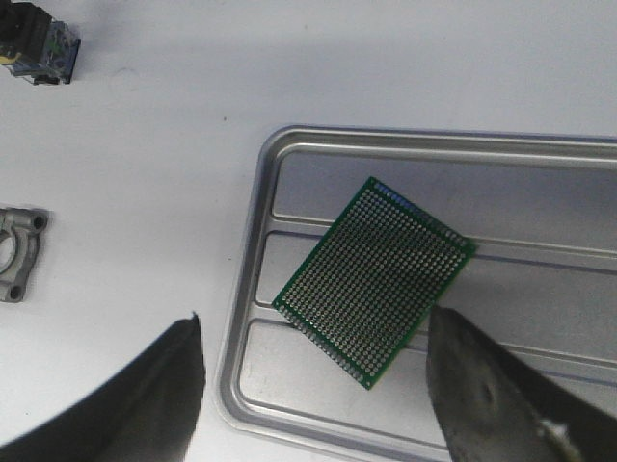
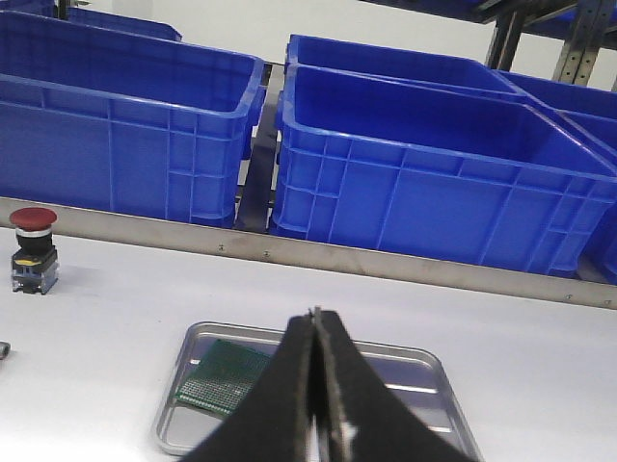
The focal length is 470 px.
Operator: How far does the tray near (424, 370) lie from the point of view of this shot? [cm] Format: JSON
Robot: {"value_cm": 44.6}
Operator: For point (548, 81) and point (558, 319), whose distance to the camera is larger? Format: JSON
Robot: {"value": "point (548, 81)"}
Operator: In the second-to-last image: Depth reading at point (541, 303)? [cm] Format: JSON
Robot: {"value_cm": 20.3}
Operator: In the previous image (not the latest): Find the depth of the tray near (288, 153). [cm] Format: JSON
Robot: {"value_cm": 25.1}
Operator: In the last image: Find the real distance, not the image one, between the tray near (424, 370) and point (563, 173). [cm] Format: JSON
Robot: {"value_cm": 28.7}
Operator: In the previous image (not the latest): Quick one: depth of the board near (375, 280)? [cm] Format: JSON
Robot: {"value_cm": 22.2}
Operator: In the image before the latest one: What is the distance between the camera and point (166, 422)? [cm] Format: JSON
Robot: {"value_cm": 9.1}
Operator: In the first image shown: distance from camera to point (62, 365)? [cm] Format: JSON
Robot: {"value_cm": 25.7}
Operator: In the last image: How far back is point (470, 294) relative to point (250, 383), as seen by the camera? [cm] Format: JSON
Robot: {"value_cm": 21.8}
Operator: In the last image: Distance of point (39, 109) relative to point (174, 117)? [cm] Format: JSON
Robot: {"value_cm": 14.2}
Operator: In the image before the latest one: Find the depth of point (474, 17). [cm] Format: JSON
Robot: {"value_cm": 24.6}
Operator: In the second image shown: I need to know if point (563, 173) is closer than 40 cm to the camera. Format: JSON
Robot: {"value": false}
